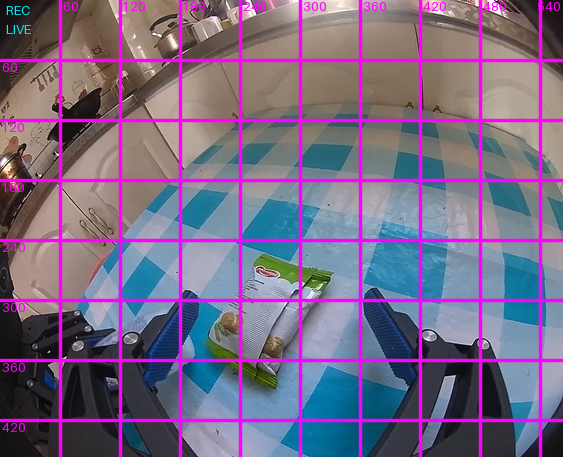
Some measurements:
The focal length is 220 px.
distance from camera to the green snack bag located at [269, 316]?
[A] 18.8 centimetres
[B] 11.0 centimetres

B

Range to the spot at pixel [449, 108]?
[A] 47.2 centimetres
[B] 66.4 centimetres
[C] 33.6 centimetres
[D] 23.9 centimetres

D

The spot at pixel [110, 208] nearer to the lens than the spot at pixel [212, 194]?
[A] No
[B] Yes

A

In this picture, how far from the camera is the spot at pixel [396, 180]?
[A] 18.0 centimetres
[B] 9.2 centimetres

A

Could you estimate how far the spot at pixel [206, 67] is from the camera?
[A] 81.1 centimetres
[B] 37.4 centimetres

B

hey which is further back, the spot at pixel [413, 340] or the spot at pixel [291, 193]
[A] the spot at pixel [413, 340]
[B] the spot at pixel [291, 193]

B

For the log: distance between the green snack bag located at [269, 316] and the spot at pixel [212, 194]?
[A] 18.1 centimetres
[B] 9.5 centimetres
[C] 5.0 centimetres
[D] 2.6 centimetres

A

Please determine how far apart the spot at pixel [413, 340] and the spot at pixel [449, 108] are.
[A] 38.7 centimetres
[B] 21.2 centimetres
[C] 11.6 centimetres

A

